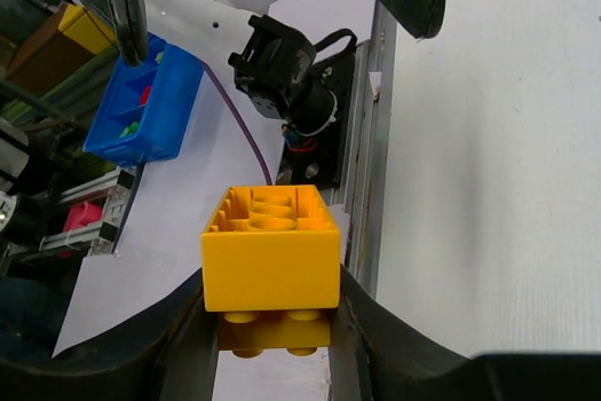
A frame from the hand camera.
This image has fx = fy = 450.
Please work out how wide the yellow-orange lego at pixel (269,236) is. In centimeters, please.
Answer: 3.1 centimeters
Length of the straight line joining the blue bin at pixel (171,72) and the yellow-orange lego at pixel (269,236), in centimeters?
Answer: 78.9 centimeters
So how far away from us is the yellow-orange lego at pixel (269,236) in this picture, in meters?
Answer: 0.102 meters
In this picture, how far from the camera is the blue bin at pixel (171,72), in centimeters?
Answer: 80.9 centimeters
